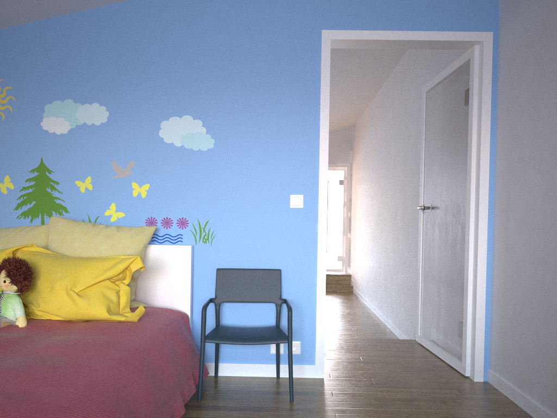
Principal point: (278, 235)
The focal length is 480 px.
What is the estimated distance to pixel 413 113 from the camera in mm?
4879

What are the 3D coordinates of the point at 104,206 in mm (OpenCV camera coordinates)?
(-1079, -183, 2981)

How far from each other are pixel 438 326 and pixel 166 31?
2.72 meters

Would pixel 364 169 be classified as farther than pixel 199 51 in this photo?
Yes

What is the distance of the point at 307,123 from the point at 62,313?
1.73 metres

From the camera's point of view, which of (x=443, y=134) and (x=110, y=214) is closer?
(x=110, y=214)

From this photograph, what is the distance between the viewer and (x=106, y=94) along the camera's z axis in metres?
2.96

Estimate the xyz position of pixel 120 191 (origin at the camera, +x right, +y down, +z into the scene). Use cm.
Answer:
(-98, -27, 298)

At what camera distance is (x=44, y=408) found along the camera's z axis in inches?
51.8

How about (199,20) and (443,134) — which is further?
(443,134)

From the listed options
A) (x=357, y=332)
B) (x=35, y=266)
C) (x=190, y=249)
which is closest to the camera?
(x=35, y=266)

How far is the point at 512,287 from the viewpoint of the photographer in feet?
8.81

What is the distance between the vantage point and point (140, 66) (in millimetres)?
2956

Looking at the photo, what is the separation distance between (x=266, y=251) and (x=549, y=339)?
5.16 ft

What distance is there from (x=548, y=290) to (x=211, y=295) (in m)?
1.84

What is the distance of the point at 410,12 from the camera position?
2.92m

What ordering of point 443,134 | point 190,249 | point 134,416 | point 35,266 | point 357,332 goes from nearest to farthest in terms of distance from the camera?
point 134,416, point 35,266, point 190,249, point 443,134, point 357,332

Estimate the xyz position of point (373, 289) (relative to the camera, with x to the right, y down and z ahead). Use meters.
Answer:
(1.36, 0.77, 6.86)

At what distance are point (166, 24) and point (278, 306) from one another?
1.85 metres

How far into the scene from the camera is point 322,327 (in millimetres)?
2967

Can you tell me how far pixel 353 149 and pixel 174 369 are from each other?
7576mm

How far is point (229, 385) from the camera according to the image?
2817 mm

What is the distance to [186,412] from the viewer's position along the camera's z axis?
7.86 ft
